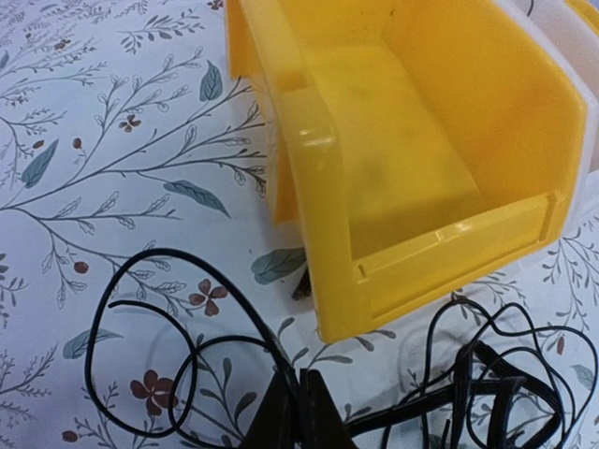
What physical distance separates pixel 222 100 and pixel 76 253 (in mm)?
108

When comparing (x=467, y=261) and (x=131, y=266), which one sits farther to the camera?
(x=131, y=266)

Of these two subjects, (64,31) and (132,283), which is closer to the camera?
(132,283)

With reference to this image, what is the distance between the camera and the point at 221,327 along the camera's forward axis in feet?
0.392

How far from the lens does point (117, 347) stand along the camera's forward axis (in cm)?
11.1

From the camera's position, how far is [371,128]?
6.25 inches

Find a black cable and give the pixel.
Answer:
(187, 281)

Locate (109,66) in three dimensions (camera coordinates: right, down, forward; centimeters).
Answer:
(-12.2, -10.0, 16.7)

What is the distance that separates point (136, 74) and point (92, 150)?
0.189 ft

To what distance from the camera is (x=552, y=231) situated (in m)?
0.109

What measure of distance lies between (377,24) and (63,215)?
8.50 inches

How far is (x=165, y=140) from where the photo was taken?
0.149m

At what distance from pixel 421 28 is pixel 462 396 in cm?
18.7

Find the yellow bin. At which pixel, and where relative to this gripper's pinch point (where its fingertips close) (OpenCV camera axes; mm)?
(402,159), offset (53, -83, 60)

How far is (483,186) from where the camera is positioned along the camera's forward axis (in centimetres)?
14.7

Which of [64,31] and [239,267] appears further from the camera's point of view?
[64,31]

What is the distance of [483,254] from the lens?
0.102m

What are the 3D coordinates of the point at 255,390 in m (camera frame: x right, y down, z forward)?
(-0.016, 0.066, 0.111)

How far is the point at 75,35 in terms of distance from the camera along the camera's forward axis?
180mm
